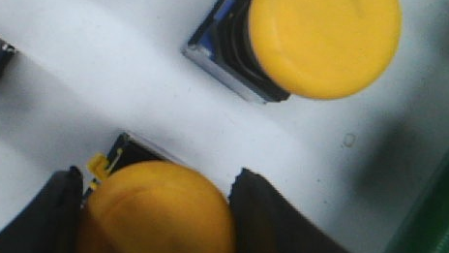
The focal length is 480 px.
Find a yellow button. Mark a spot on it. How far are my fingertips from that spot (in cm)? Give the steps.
Where the fingertips would meet: pixel (156, 234), depth ≈ 11.6 cm
Yellow button: pixel (325, 16), depth ≈ 11.7 cm
Forward = object depth - fingertip depth = 11.7 - 11.6 = 0.1 cm
Right of the fingertips ≈ 4.1 cm
Down from the fingertips ≈ -5.3 cm
Distance = sqrt(forward^2 + right^2 + down^2) = sqrt(0.1^2 + 4.1^2 + (-5.3)^2) = 6.7 cm
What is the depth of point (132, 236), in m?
0.102
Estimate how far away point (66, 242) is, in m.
0.090
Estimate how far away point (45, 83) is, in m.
0.180
